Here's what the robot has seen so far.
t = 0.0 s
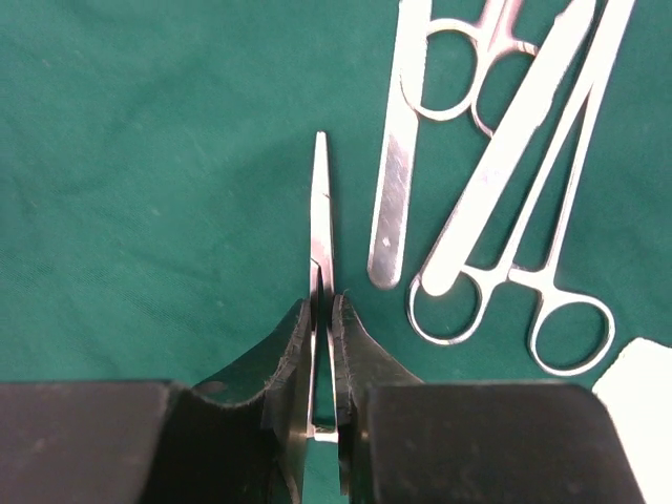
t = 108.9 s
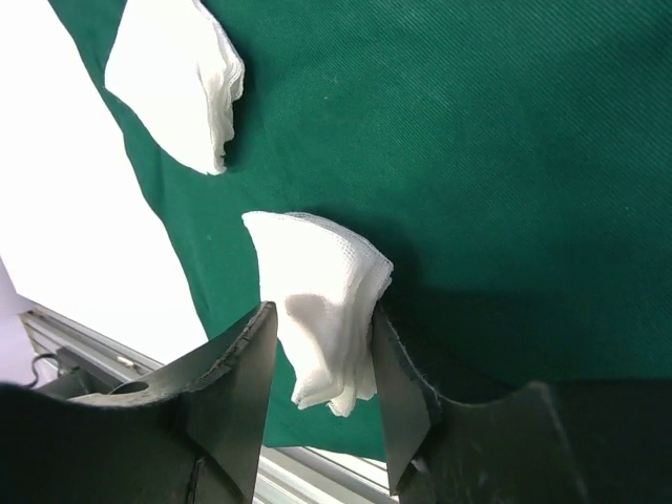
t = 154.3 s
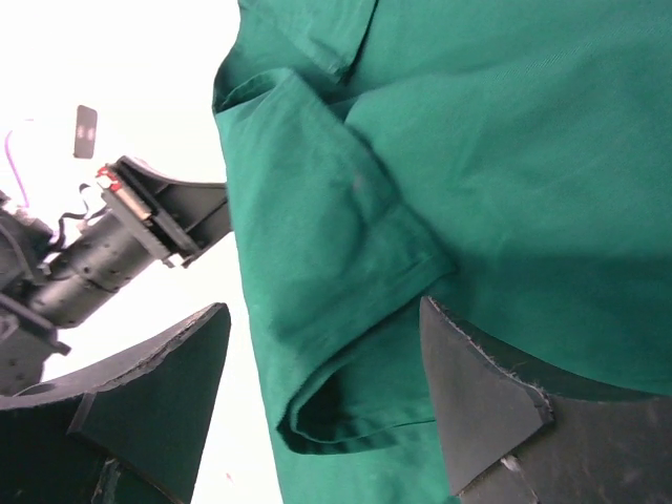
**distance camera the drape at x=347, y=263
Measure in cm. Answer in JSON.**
{"result_cm": 16.2}

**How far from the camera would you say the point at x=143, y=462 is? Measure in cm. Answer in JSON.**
{"result_cm": 8.3}

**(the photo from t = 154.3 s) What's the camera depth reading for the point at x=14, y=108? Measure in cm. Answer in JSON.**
{"result_cm": 64.8}

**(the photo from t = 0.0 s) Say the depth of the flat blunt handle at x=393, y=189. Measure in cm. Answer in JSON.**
{"result_cm": 14.1}

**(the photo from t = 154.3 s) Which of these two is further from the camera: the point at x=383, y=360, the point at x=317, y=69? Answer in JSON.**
{"result": "point at x=317, y=69"}

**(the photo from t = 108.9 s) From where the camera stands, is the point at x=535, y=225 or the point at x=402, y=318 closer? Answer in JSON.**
{"result": "point at x=535, y=225"}

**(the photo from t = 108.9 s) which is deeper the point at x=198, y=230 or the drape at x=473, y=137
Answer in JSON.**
{"result": "point at x=198, y=230"}

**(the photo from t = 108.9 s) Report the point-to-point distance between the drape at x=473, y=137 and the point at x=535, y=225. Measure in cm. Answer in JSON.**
{"result_cm": 2.7}

